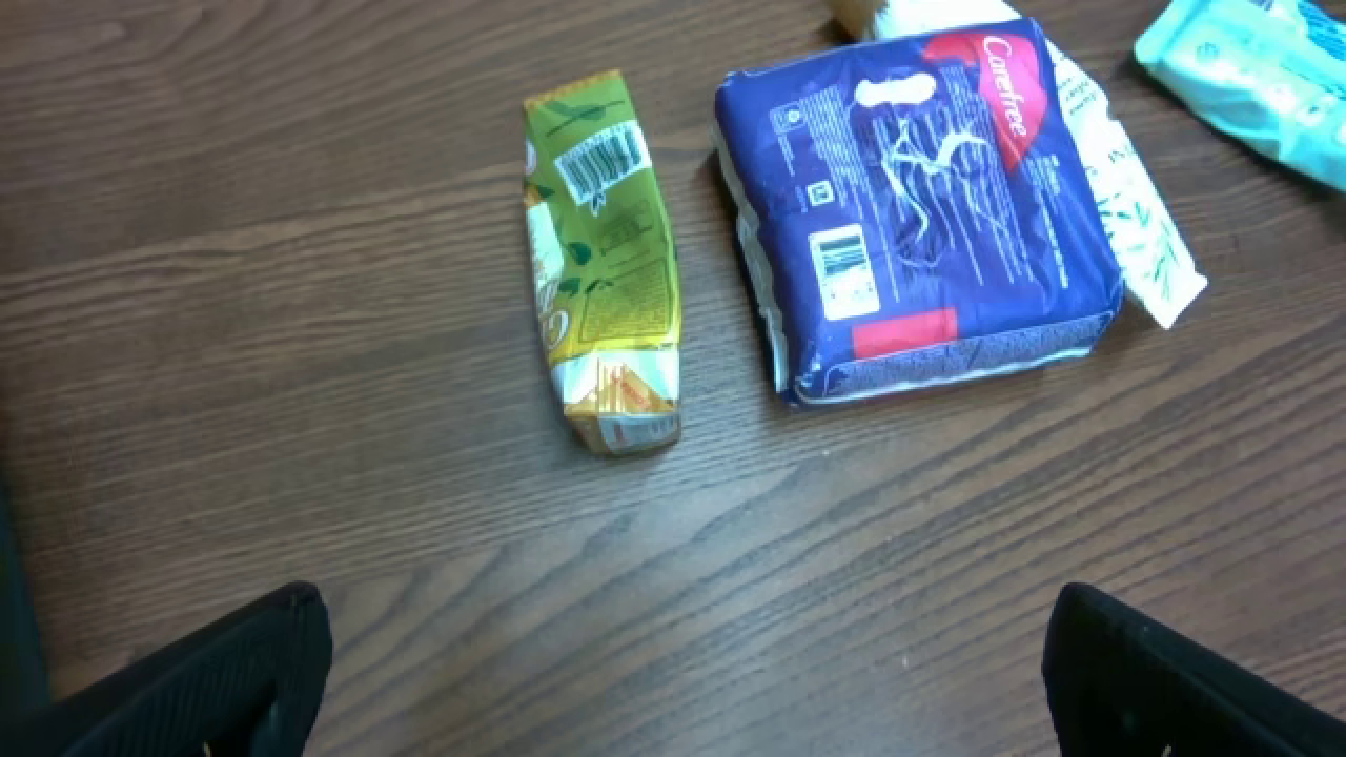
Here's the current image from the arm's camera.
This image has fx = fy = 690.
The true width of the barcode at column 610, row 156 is 19 mm.
